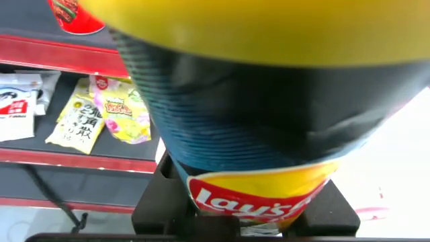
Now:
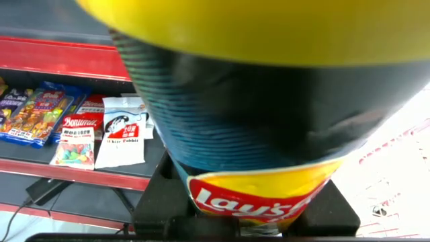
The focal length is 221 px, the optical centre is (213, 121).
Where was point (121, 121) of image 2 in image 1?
[8, 97]
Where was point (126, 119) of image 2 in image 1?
[14, 95]
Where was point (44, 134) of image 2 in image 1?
out of view
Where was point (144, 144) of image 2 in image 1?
[36, 120]
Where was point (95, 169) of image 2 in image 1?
out of view
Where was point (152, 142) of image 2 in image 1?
[45, 118]
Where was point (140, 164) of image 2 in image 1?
[28, 138]
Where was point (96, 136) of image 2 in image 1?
out of view
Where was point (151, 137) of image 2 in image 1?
[43, 113]
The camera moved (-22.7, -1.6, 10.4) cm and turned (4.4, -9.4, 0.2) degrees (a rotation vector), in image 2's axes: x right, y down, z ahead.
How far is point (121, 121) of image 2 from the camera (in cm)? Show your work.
Same point in image 1: (8, 97)
Lens distortion: small
Without the rotation = (8, 97) rotated by (-4.4, 9.4, -0.2) degrees = (68, 117)
Shift in x = 68 - 121 = -53 px
Pixels from centre = 68 - 213 = -145 px
Depth = (focal length * move right - pixels from centre * move ahead) / shift = (221 * (-22.7) - (-145) * 10.4) / (-53) = (-5016.7 - (-1508)) / (-53) = -3508.7 / (-53) = 66.2 cm
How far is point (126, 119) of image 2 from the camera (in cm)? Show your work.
Same point in image 1: (14, 95)
Lens distortion: small
Without the rotation = (14, 95) rotated by (-4.4, 9.4, -0.2) degrees = (72, 115)
Shift in x = 72 - 126 = -54 px
Pixels from centre = 72 - 213 = -141 px
Depth = (focal length * move right - pixels from centre * move ahead) / shift = (221 * (-22.7) - (-141) * 10.4) / (-54) = (-5016.7 - (-1466.4)) / (-54) = -3550.3 / (-54) = 65.7 cm
